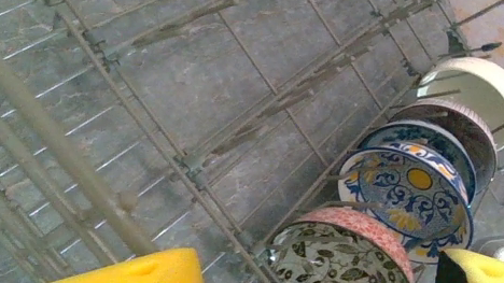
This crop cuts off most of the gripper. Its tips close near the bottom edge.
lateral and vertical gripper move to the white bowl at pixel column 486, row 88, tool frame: Right: 0.176 m and down: 0.090 m
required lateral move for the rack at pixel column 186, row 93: Left
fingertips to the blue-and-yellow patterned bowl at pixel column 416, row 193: 0.322 m
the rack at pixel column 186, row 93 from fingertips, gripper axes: Left: 0.112 m, down: 0.073 m and forward: 0.276 m
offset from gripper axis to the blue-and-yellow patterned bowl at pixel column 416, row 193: Right: 0.097 m and down: 0.166 m
